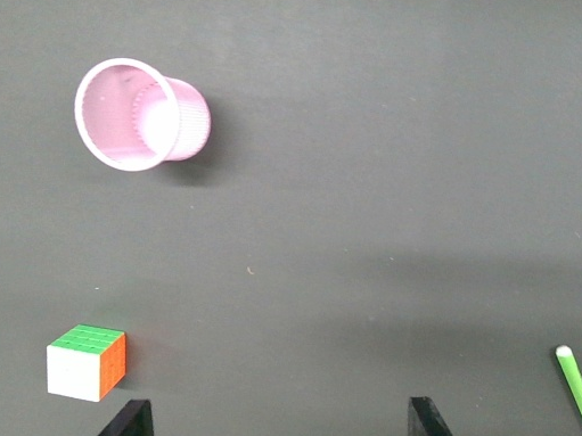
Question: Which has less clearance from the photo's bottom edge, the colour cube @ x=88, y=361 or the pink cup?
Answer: The colour cube

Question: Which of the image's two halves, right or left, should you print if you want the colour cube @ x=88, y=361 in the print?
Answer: Left

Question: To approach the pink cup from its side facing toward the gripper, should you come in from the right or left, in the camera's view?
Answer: Right

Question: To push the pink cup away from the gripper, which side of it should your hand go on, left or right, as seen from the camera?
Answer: Right

